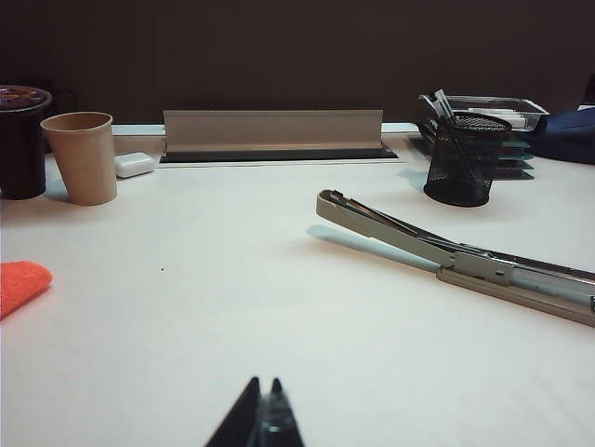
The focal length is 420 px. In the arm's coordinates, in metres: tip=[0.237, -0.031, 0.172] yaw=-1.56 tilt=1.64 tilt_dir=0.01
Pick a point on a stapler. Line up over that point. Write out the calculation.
Stapler: at (465, 262)
Spot straight below the gripper: below the image
Error right in the image ≈ 0.151 m
Error up in the image ≈ 0.265 m
Image right, in the arm's axes = (cos(yaw), sin(yaw)) = (cos(-1.56), sin(-1.56)) = (0.011, -1.000)
Image up, in the arm's axes = (-sin(yaw), cos(yaw)) = (1.000, 0.011)
Move = error right × image right + error up × image up = 0.151 × (0.011, -1.000) + 0.265 × (1.000, 0.011) = (0.267, -0.148) m
Target = tip + move = (0.237, -0.031) + (0.267, -0.148) = (0.504, -0.179) m
Distance to move = √(0.267² + (-0.148)²) = 0.305 m
Lined up before the move (within 0.02 m)? 0.305 ≥ 0.02, so no
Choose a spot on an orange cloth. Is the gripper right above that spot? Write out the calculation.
Orange cloth: at (20, 284)
Spot straight below the gripper: below the image
Error right in the image ≈ -0.221 m
Error up in the image ≈ 0.214 m
Image right, in the arm's axes = (cos(yaw), sin(yaw)) = (cos(-1.56), sin(-1.56)) = (0.011, -1.000)
Image up, in the arm's axes = (-sin(yaw), cos(yaw)) = (1.000, 0.011)
Move = error right × image right + error up × image up = -0.221 × (0.011, -1.000) + 0.214 × (1.000, 0.011) = (0.212, 0.223) m
Target = tip + move = (0.237, -0.031) + (0.212, 0.223) = (0.449, 0.192) m
Distance to move = √(0.212² + 0.223²) = 0.308 m
Lined up (within 0.02 m)? 0.308 ≥ 0.02, so no
